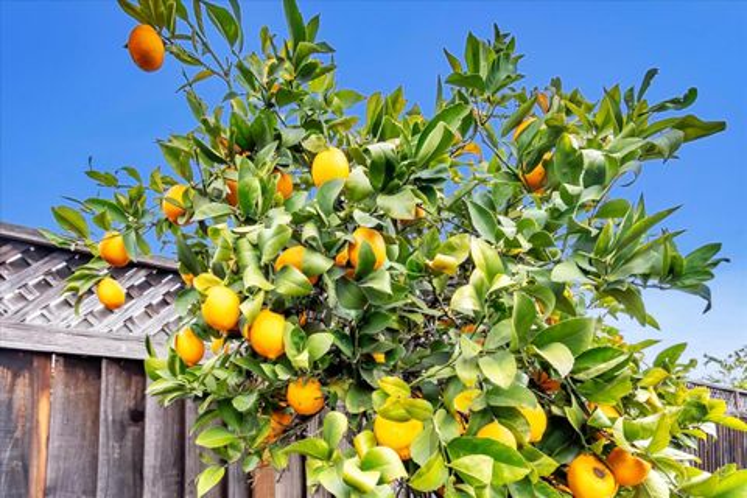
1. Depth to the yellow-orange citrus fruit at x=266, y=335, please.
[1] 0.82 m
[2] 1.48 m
2
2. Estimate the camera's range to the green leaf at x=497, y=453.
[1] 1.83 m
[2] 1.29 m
2
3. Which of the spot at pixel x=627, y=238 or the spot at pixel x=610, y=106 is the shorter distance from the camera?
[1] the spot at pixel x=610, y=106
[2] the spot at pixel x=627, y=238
2
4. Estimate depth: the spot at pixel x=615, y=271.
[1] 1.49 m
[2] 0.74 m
1
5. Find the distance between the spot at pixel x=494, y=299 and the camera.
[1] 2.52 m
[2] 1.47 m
2
